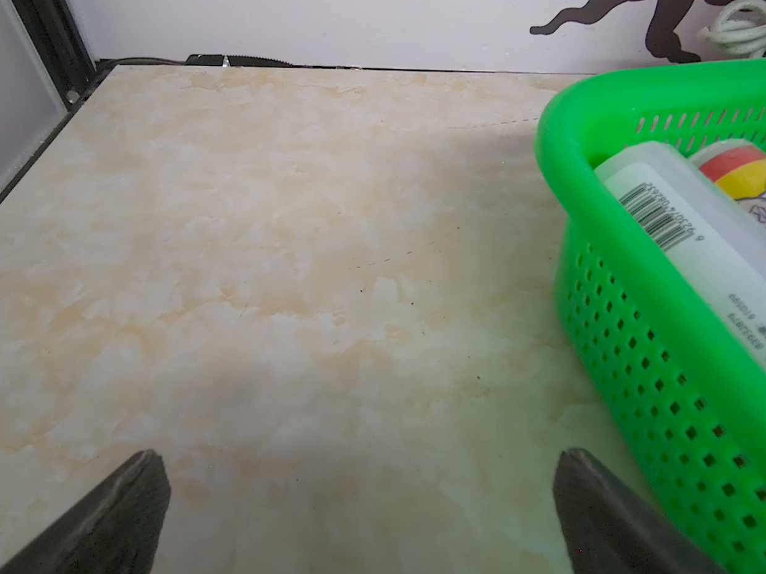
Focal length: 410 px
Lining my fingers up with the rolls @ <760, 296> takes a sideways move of 119 millimeters right.
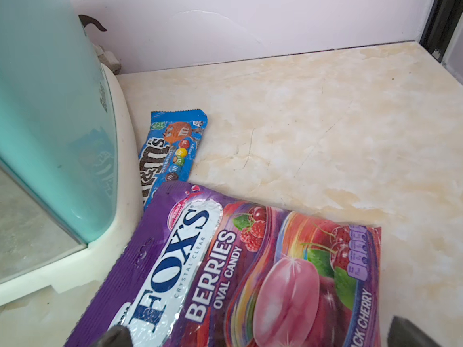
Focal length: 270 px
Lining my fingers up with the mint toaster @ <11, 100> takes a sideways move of 104 millimeters left.
